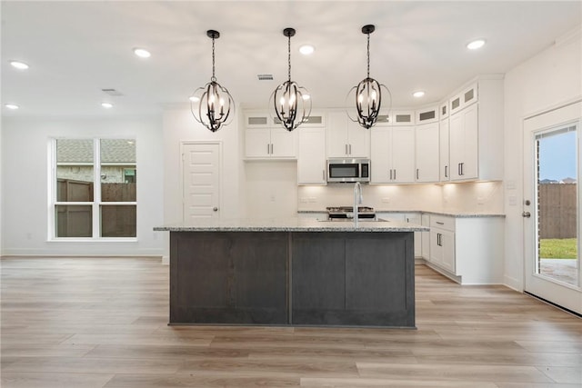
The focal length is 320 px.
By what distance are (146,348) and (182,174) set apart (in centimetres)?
344

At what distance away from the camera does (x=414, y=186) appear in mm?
6051

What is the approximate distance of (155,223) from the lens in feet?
21.0

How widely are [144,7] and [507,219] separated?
469 centimetres

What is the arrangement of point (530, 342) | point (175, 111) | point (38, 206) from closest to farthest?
point (530, 342)
point (175, 111)
point (38, 206)

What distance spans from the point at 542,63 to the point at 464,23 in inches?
53.8

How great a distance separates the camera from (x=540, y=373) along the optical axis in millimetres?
2135

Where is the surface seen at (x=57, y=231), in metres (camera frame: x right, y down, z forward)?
(-4.80, 0.77, 6.64)

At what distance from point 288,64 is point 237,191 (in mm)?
2436

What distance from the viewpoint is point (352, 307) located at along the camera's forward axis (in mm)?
2867

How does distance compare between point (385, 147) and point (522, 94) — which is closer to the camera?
point (522, 94)

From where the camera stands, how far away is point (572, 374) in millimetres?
2113

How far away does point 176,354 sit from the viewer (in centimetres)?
240

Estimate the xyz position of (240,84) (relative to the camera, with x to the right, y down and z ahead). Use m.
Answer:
(-0.71, -1.55, 4.55)

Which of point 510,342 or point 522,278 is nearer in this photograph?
point 510,342

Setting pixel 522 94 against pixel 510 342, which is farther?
pixel 522 94

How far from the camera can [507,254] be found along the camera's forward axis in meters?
4.16

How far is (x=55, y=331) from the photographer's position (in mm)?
2855

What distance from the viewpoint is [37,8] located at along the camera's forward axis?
2.74 m

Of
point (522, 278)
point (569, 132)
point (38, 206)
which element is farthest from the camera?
point (38, 206)

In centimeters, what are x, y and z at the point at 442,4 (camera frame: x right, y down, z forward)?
(126, -158, 267)

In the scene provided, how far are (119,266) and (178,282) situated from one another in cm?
319

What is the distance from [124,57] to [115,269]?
3368 millimetres
